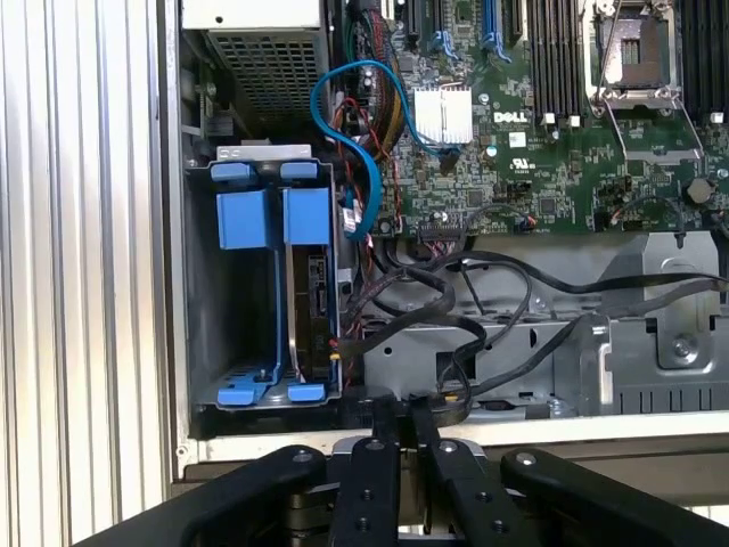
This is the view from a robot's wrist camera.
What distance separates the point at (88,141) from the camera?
Roughly 349 mm.
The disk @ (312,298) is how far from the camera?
Around 217 mm.
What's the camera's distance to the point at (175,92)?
It's 200 mm away.
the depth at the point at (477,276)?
About 365 mm.
